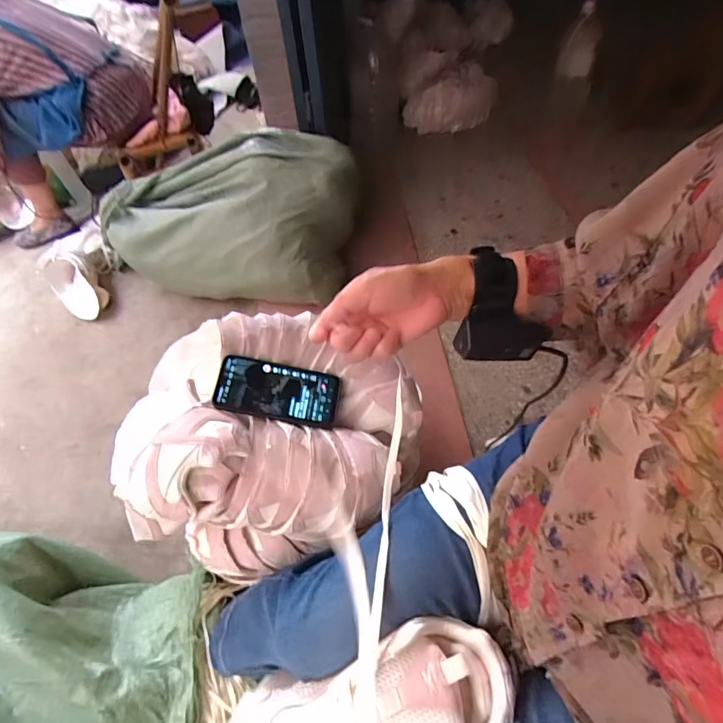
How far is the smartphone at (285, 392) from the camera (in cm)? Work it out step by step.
Opposite edges: (216, 382), (339, 405)
True span parallel to the image plane ≈ 17.1 cm
Span in pixels = √((339 - 216)² + (405 - 382)²) = 125 px
Focal length ≈ 420 px
Distance = focal length × true span / span in pixels = 420 × 17.1 / 125 = 57.5 cm
